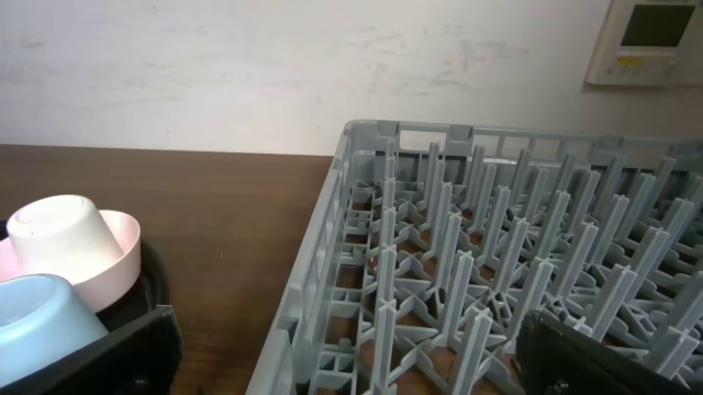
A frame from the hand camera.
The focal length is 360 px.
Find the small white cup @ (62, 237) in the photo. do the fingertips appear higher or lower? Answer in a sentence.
In the photo, the fingertips appear lower than the small white cup @ (62, 237).

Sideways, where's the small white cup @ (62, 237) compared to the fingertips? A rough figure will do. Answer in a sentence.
The lateral move that lines the hand up with the small white cup @ (62, 237) is 225 millimetres left.

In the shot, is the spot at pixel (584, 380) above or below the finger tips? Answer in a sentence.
The spot at pixel (584, 380) appears below the finger tips in the shot.

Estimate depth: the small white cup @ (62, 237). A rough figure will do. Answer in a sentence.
In camera coordinates, the small white cup @ (62, 237) has a depth of 276 millimetres.

